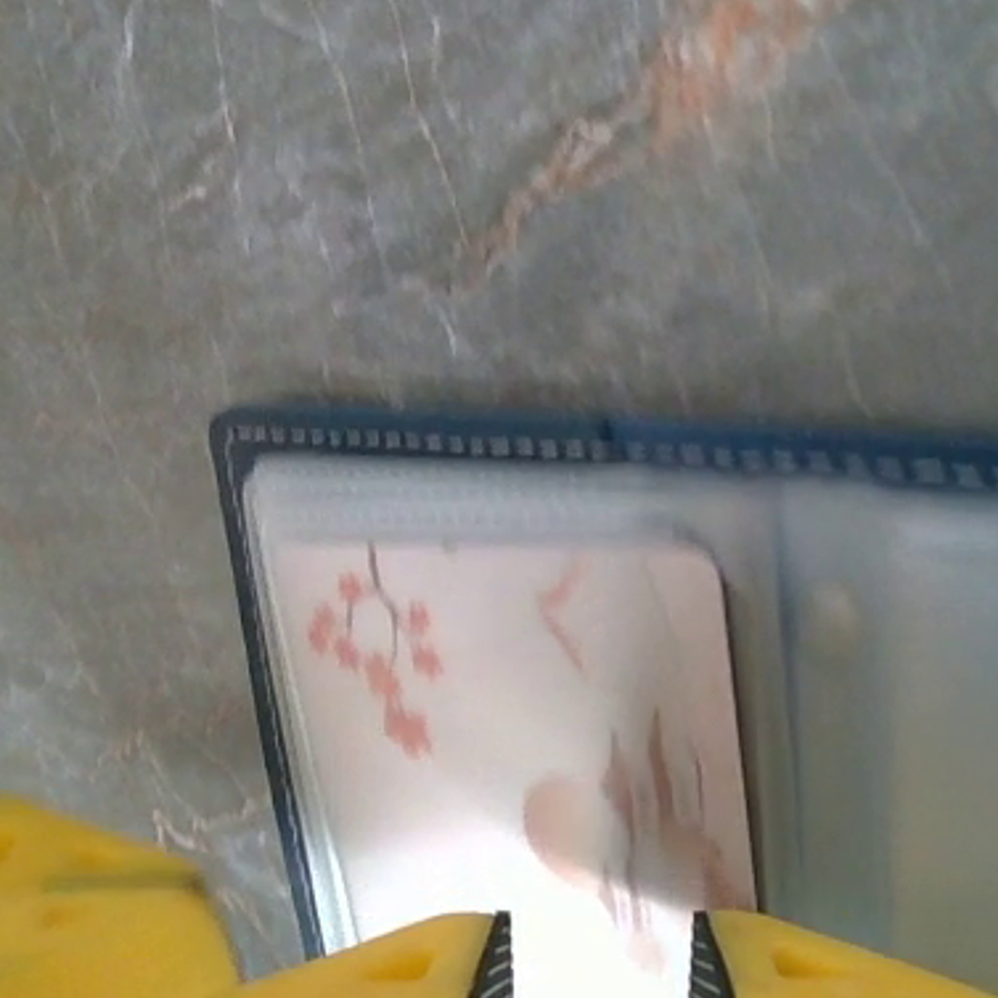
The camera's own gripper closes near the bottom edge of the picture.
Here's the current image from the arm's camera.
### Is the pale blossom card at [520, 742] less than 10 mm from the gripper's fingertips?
no

